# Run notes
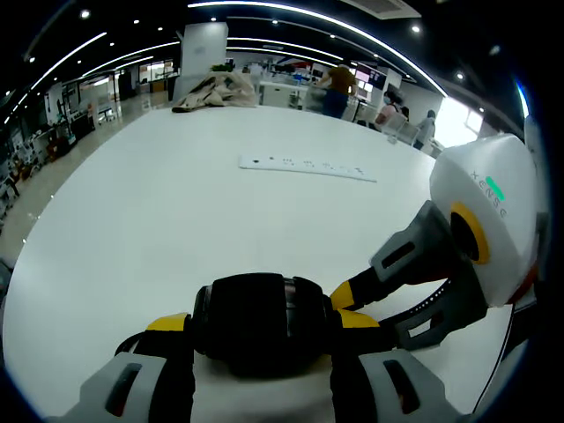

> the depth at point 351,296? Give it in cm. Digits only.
12.5
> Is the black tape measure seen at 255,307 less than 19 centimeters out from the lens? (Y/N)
Y
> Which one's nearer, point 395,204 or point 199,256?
point 199,256
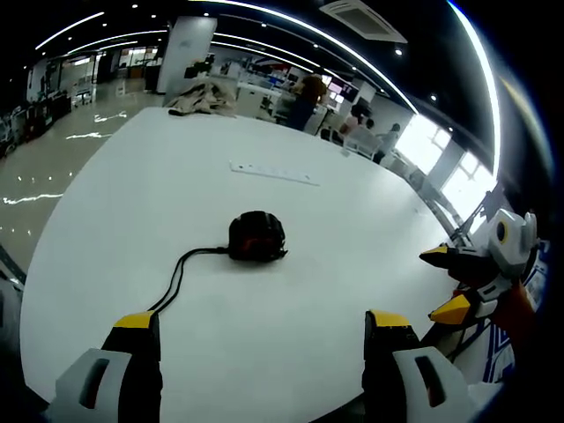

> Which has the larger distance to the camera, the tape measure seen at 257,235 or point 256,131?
point 256,131
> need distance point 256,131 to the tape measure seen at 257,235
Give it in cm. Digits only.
67.9
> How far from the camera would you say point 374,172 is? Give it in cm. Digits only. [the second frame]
112.4
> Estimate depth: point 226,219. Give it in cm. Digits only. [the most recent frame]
36.7
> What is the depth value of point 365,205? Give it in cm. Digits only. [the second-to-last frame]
28.9
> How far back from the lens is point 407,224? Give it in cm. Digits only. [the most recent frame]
73.8
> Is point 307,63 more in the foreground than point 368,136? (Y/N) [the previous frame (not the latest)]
N
